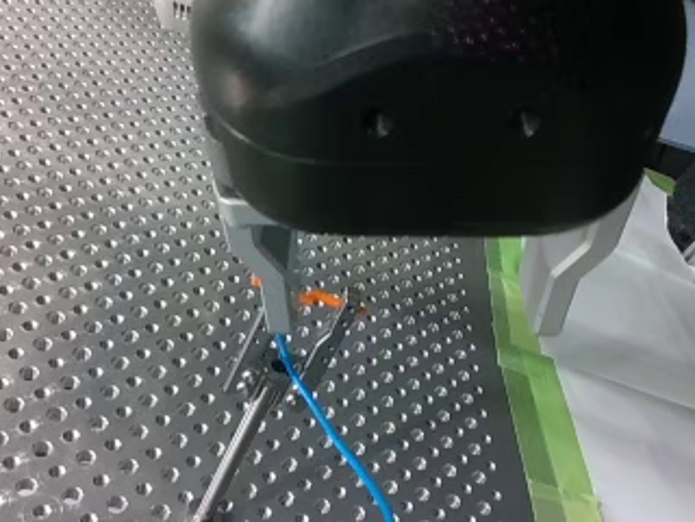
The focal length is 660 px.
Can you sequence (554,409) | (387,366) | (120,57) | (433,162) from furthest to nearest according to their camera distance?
(120,57) > (554,409) > (387,366) > (433,162)

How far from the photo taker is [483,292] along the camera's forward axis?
54.3cm

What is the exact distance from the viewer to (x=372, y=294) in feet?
1.600

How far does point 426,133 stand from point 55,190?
1.368 feet

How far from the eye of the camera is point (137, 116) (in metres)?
0.541

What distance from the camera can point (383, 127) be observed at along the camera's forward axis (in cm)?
8.3

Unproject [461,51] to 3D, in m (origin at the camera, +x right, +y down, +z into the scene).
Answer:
(0.013, -0.024, 0.075)

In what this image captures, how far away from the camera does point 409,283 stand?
515 millimetres

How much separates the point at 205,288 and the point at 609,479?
0.299 metres

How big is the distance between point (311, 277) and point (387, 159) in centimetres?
39.3

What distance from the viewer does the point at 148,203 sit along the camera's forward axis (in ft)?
1.551

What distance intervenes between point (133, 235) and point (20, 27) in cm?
26.0

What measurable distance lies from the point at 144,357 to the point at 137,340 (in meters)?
0.011

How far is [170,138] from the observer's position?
0.536m

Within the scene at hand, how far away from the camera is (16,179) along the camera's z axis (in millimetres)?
441

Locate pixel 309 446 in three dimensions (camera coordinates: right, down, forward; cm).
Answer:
(-2.1, 10.5, 37.0)

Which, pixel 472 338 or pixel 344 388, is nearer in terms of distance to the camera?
pixel 344 388

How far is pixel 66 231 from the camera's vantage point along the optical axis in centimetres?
42.2

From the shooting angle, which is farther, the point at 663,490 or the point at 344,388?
the point at 663,490

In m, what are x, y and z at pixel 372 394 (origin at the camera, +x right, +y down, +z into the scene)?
(0.016, 0.085, 0.416)

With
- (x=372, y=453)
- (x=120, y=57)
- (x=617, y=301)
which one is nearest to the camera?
(x=372, y=453)

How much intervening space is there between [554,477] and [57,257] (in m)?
0.341

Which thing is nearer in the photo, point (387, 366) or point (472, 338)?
point (387, 366)
